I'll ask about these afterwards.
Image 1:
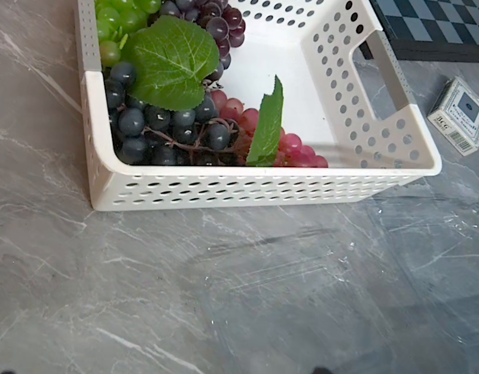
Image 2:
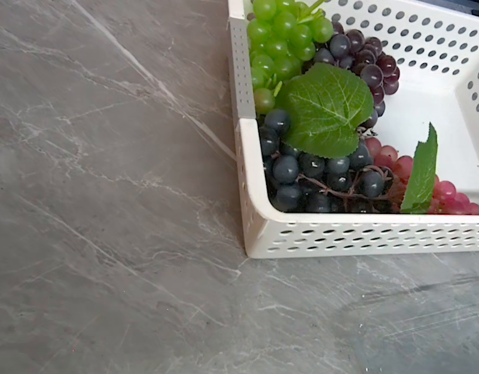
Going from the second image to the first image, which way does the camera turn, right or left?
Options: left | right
right
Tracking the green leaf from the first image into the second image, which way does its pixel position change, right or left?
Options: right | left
right
